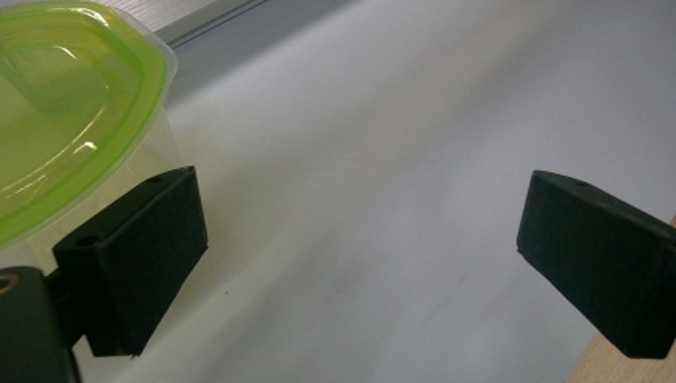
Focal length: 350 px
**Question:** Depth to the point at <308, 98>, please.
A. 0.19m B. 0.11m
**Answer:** A

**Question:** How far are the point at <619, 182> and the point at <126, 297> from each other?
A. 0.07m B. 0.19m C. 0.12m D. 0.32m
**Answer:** B

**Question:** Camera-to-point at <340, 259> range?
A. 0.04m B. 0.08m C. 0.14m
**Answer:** C

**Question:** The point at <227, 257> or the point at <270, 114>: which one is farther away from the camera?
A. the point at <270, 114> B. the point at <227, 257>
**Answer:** A

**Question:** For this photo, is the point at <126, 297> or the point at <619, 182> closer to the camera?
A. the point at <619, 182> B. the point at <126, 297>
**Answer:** B

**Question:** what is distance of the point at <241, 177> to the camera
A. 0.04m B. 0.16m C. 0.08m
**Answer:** B

